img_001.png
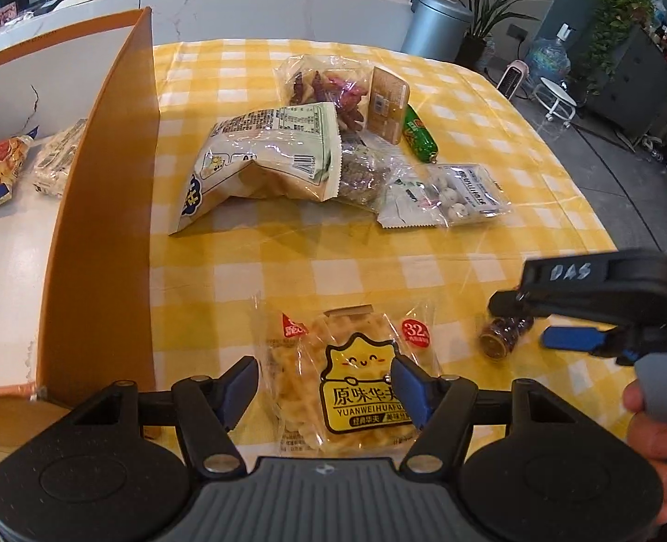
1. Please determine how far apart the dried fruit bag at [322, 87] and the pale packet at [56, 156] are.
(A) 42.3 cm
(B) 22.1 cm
B
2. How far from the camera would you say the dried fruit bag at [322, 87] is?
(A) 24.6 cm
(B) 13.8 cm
A
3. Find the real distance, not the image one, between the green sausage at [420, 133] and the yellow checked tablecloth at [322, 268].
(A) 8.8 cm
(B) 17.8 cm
B
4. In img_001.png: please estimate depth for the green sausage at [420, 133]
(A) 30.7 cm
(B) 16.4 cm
A
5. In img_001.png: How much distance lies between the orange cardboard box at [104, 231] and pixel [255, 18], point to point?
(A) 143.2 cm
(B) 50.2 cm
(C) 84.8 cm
A
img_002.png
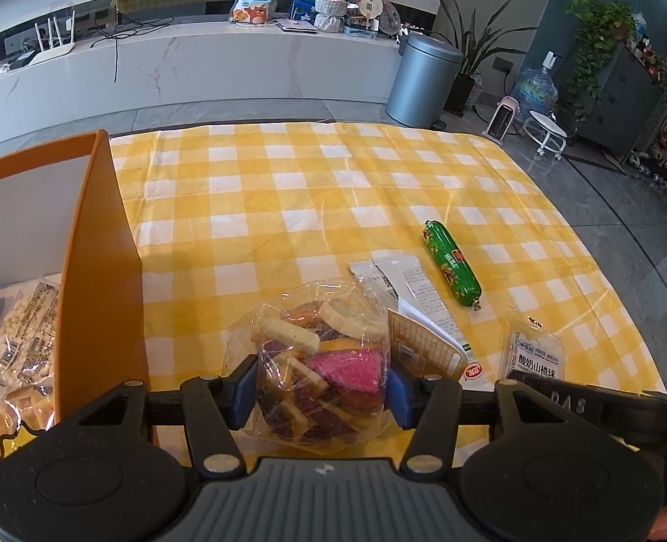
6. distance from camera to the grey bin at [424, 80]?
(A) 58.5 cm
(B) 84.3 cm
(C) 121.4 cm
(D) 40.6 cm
C
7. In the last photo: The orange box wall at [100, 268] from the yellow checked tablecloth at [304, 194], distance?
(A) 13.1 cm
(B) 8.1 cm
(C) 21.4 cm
C
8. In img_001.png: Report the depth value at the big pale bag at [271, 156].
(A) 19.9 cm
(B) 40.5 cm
A
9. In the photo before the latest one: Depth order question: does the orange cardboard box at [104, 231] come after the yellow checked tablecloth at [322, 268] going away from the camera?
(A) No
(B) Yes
A
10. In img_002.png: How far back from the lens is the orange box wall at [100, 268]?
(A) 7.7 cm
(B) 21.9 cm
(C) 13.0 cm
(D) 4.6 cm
C
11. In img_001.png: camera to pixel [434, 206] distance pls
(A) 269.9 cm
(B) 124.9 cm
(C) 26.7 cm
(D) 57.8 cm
C
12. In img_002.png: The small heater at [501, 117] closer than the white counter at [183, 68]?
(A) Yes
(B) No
B
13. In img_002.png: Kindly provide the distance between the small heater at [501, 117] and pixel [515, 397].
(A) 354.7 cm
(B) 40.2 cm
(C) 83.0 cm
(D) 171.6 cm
D
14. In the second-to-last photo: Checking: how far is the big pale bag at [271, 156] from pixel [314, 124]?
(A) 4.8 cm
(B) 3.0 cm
A
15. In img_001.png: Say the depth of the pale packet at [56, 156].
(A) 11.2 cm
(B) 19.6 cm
B
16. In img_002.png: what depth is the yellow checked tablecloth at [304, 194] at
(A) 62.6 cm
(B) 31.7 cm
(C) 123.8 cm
B
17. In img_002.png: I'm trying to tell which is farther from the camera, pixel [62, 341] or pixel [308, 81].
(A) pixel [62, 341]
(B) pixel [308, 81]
B
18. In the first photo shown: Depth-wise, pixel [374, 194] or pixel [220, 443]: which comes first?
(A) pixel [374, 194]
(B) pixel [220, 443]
B
